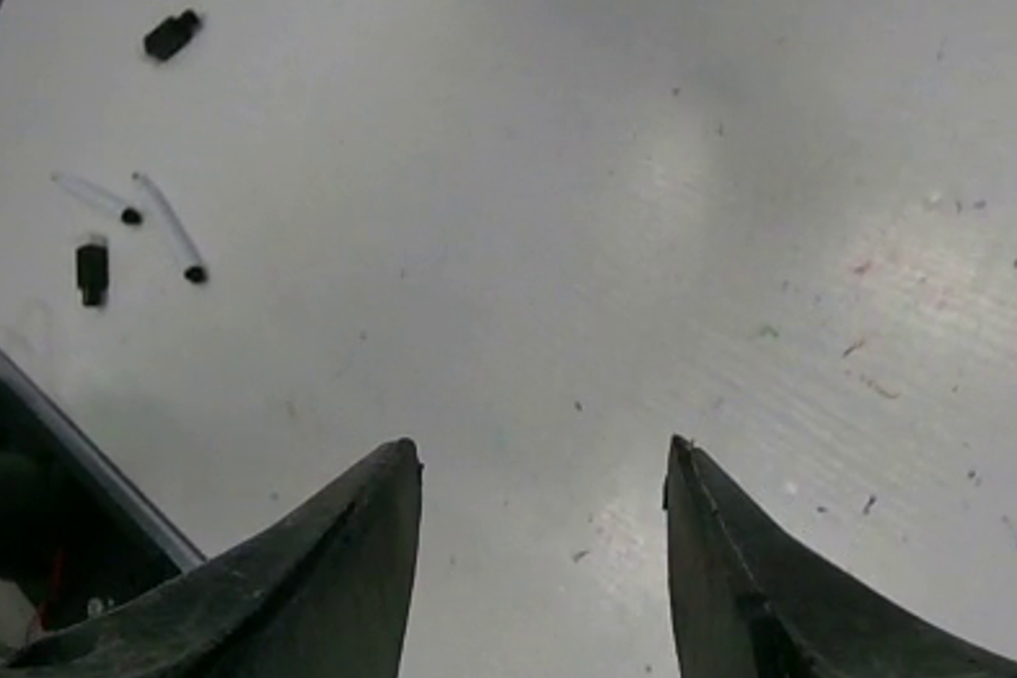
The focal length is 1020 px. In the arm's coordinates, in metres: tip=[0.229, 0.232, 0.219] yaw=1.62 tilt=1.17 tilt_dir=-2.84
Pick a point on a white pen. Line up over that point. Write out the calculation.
White pen: pixel (182, 244)
Where the gripper would land: (902, 525)
Offset right in the image ≈ -0.351 m
Offset up in the image ≈ 0.149 m
Image right, in the arm's axes = (cos(yaw), sin(yaw)) = (cos(1.62), sin(1.62)) = (-0.049, 0.999)
Image up, in the arm's axes = (-sin(yaw), cos(yaw)) = (-0.999, -0.049)
Move = offset right · image right + offset up · image up = -0.351 · (-0.049, 0.999) + 0.149 · (-0.999, -0.049) = (-0.132, -0.358) m
Goal = tip + move = (0.229, 0.232) + (-0.132, -0.358) = (0.097, -0.126) m
Length of the move = √((-0.132)² + (-0.358)²) = 0.382 m
Lined up to begin with (within 0.02 m)? 0.382 ≥ 0.02, so no
